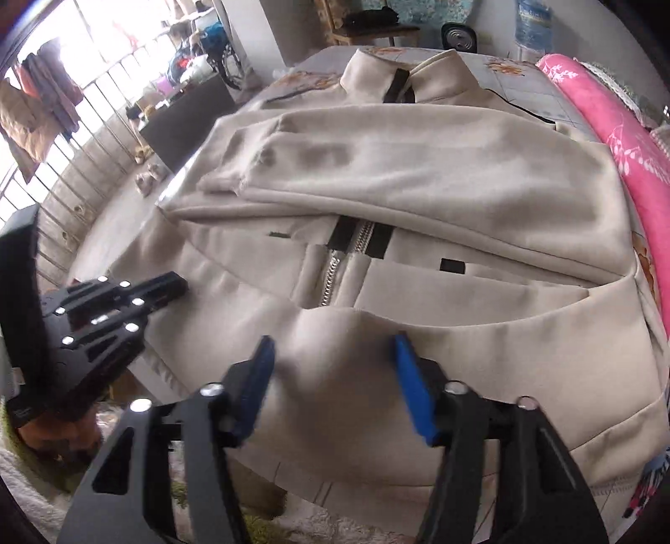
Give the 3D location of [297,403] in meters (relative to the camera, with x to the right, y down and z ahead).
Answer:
(-0.018, 0.064, 0.119)

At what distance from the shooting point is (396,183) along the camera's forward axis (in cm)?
17.7

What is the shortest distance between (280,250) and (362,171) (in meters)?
0.092

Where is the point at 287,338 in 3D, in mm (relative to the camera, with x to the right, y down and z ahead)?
(-25, 35, 142)

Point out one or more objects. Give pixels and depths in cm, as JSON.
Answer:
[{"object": "zipper", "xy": [332, 271], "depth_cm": 16.4}]

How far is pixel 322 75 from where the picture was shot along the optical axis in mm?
352

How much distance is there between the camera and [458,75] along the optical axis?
0.204m

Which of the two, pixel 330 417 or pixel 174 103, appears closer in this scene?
pixel 330 417

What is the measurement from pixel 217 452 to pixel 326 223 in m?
0.165

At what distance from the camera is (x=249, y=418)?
2.88 inches

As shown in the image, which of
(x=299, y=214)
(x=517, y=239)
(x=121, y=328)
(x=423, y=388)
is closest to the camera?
(x=423, y=388)

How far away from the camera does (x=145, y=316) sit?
0.124 m

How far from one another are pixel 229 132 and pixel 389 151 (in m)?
0.224

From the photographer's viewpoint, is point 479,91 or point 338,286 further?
point 479,91

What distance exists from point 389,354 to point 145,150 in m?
2.588

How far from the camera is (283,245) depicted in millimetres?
189

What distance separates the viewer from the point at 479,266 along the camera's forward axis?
14.4cm

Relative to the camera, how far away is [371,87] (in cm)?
24.6
